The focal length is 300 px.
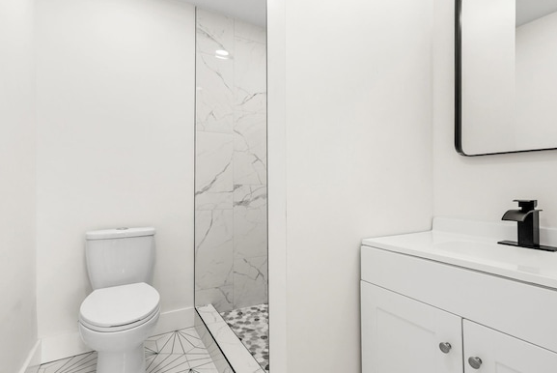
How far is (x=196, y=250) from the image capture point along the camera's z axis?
2.29 meters

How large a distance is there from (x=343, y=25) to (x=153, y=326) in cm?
160

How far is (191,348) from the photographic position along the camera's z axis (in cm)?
198

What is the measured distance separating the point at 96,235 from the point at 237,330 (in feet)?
3.62

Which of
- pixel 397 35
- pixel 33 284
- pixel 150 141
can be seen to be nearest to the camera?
pixel 397 35

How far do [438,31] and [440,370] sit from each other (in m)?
1.39

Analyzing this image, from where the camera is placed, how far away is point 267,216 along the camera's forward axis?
112 centimetres

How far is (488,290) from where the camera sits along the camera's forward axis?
760mm

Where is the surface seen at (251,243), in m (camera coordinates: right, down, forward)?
(-0.23, 0.48, 2.51)

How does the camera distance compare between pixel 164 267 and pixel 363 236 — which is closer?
pixel 363 236

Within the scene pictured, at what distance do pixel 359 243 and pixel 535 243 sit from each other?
1.92 feet

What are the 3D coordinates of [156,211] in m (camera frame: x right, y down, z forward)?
(-0.87, 0.18, 2.15)

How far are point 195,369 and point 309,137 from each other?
1540 millimetres

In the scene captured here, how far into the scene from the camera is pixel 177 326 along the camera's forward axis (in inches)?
87.0

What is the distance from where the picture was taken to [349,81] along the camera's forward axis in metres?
1.13

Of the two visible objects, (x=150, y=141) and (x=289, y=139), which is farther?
(x=150, y=141)

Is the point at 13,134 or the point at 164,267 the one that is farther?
the point at 164,267

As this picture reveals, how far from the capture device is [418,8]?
133cm

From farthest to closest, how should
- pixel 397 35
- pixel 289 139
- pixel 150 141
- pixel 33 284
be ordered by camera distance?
pixel 150 141, pixel 33 284, pixel 397 35, pixel 289 139

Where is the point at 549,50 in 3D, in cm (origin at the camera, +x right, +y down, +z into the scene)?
(95, -48, 102)

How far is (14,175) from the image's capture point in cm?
149

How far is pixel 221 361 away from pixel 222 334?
209 mm

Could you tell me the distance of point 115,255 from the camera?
1856 mm
